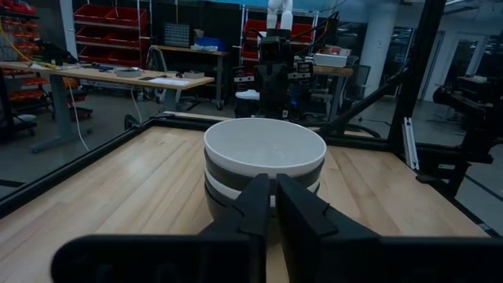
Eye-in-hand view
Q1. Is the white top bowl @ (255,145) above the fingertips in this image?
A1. Yep

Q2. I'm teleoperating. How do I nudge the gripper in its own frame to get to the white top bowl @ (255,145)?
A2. Left by 8 millimetres; down by 68 millimetres; forward by 235 millimetres

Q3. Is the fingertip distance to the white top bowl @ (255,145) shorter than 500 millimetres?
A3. Yep

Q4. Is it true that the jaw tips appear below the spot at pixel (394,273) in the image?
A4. Nope

